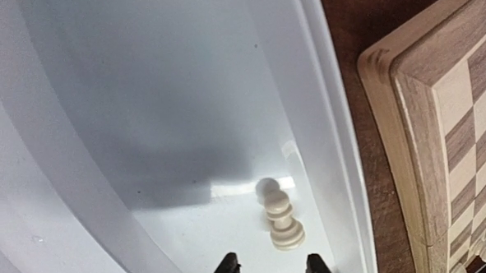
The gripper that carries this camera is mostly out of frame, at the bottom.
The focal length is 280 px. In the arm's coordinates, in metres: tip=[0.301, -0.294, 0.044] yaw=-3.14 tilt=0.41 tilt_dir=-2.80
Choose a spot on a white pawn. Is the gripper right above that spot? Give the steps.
White pawn: at (288, 235)
Where the gripper would land: (246, 218)
Gap right in the picture ≈ 0.017 m
Gap up in the picture ≈ -0.008 m
Picture right, in the arm's axes = (cos(yaw), sin(yaw)) = (cos(-3.14), sin(-3.14)) = (-1.000, -0.002)
Picture up, in the arm's axes = (-sin(yaw), cos(yaw)) = (0.002, -1.000)
Move = gap right × picture right + gap up × picture up = 0.017 × (-1.000, -0.002) + (-0.008) × (0.002, -1.000) = (-0.017, 0.008) m
New position = tip + move = (0.301, -0.294) + (-0.017, 0.008) = (0.284, -0.286) m
Distance to move = √((-0.017)² + 0.008²) = 0.019 m
Lined up (within 0.02 m)? 0.019 < 0.02, so yes
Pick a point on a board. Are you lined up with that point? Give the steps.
Board: at (442, 79)
Where the gripper would land: (246, 218)
Gap right in the picture ≈ 0.090 m
Gap up in the picture ≈ 0.065 m
Picture right, in the arm's axes = (cos(yaw), sin(yaw)) = (cos(-3.14), sin(-3.14)) = (-1.000, -0.002)
Picture up, in the arm's axes = (-sin(yaw), cos(yaw)) = (0.002, -1.000)
Move = gap right × picture right + gap up × picture up = 0.090 × (-1.000, -0.002) + 0.065 × (0.002, -1.000) = (-0.090, -0.065) m
New position = tip + move = (0.301, -0.294) + (-0.090, -0.065) = (0.211, -0.359) m
Distance to move = √((-0.090)² + (-0.065)²) = 0.111 m
Lined up (within 0.02 m)? 0.111 ≥ 0.02, so no
